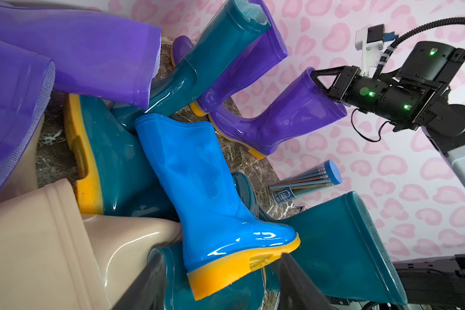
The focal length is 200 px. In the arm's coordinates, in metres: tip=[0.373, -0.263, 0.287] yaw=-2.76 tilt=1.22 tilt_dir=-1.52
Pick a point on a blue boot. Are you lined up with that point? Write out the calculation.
Blue boot: pixel (199, 188)
Going straight down, the gripper lands at: (107, 283)
Offset right in the image ≈ 0.089 m
Offset up in the image ≈ 0.116 m
Image right, in the arm's axes = (cos(yaw), sin(yaw)) = (cos(-2.76), sin(-2.76)) = (-0.928, -0.372)
Image up, in the arm's axes = (-sin(yaw), cos(yaw)) = (0.372, -0.928)
Move = offset right · image right + offset up · image up = 0.089 · (-0.928, -0.372) + 0.116 · (0.372, -0.928) = (-0.039, -0.141) m
Target = tip + move = (0.373, -0.263) + (-0.039, -0.141) = (0.334, -0.404) m
Length of the move = √((-0.039)² + (-0.141)²) = 0.146 m
Lined up (within 0.02 m)? 0.146 ≥ 0.02, so no
